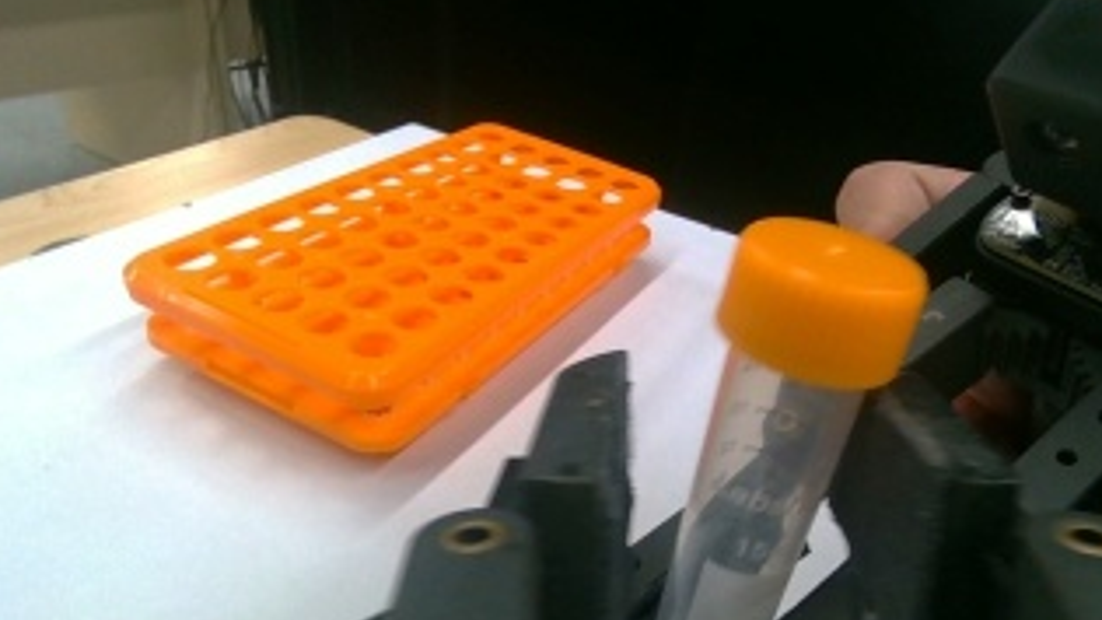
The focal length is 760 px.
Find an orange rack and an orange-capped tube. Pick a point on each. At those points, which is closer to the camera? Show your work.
Orange rack: pixel (348, 302), depth ≈ 29.4 cm
Orange-capped tube: pixel (827, 292), depth ≈ 8.1 cm
Comparison: 8.1 < 29.4
Closer to the camera: orange-capped tube
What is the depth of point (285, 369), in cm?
26.8
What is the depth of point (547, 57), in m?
1.166
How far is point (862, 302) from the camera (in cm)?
8.1
